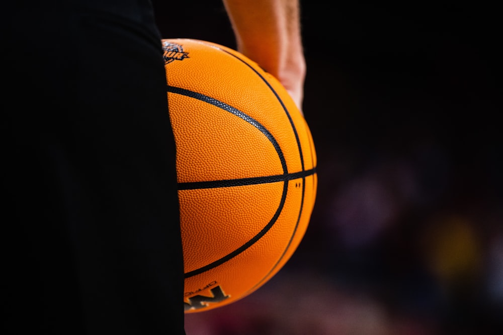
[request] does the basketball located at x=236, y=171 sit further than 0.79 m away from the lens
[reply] no
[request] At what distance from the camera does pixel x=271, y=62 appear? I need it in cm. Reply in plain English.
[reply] Looking through the camera, pixel x=271, y=62 is about 58.8 cm away.
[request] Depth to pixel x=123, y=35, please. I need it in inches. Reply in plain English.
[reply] The z-distance from the camera to pixel x=123, y=35 is 14.4 in.
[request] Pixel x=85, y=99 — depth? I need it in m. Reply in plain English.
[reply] The depth of pixel x=85, y=99 is 0.352 m.
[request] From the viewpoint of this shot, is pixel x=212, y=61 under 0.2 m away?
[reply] no
